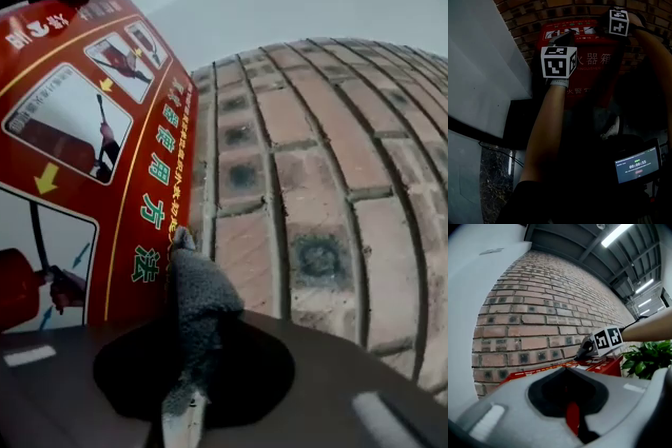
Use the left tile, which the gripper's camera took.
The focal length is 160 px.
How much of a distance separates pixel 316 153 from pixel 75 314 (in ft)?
0.71

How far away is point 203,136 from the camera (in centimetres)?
20.0

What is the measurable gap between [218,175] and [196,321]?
5.51 inches

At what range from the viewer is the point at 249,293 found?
12.0 cm

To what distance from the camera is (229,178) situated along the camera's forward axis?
0.534 ft

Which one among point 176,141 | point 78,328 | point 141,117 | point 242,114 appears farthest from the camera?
point 242,114

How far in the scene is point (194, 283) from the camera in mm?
90

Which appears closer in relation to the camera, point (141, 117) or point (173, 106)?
point (141, 117)

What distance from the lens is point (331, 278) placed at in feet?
0.35

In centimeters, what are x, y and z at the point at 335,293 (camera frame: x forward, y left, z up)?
(10.1, -8.2, -4.9)

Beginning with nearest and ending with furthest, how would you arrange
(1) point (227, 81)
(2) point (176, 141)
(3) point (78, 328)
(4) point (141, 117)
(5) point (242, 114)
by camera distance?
(3) point (78, 328)
(4) point (141, 117)
(2) point (176, 141)
(5) point (242, 114)
(1) point (227, 81)

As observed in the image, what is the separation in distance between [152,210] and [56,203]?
0.06 m

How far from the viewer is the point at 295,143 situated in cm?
15.1

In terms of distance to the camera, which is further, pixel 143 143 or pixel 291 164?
pixel 291 164

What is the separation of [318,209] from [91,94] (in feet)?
0.59

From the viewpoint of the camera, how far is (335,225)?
11.6 centimetres

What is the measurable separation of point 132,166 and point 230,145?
0.409 ft

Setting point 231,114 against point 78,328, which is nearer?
point 78,328

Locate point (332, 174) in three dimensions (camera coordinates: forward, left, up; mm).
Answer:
(130, -98, 44)

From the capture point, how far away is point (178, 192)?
130 mm

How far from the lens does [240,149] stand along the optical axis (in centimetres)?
17.1

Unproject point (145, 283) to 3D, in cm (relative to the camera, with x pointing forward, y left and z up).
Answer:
(8.5, 4.6, -3.6)
